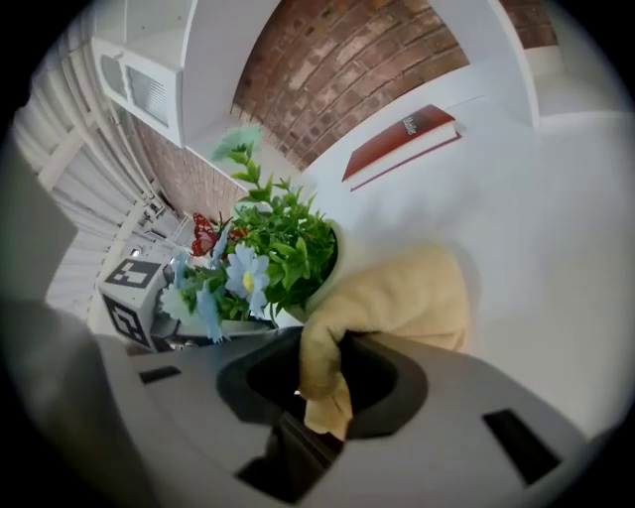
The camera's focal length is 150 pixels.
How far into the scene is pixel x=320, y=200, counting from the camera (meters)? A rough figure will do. roughly 0.48 meters
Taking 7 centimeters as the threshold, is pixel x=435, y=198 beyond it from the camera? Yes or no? yes
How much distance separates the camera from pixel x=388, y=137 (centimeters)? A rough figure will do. roughly 28 centimeters
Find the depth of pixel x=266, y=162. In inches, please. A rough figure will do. roughly 22 inches
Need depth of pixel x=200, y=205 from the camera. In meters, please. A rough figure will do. roughly 1.79 meters
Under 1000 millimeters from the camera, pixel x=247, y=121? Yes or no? yes
